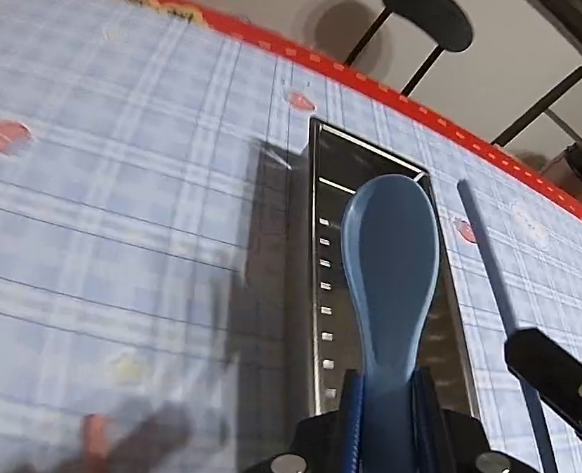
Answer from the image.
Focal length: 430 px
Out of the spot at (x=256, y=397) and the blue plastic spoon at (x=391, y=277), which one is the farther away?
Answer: the spot at (x=256, y=397)
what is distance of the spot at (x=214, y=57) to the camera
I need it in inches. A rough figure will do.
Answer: 13 inches
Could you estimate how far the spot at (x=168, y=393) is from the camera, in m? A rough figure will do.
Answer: 0.17 metres
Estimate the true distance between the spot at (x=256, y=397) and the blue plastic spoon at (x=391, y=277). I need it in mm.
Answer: 93 millimetres
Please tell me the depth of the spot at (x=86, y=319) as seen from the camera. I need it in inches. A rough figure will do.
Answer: 7 inches
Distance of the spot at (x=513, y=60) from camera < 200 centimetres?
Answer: yep
